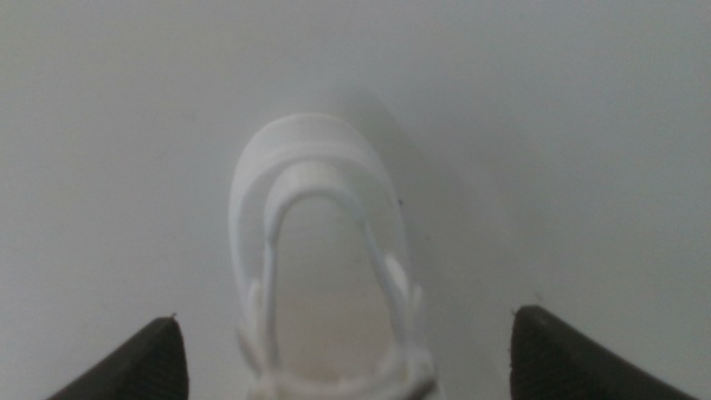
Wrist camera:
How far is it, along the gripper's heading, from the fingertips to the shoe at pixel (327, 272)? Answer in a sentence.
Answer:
The approach depth from the fingertips to the shoe at pixel (327, 272) is about 3.9 cm.
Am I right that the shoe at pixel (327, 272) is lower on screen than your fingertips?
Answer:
No.
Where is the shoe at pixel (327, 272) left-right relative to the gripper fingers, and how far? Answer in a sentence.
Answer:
Measured sideways from the fingers, the position of the shoe at pixel (327, 272) is 0.6 cm to the left.
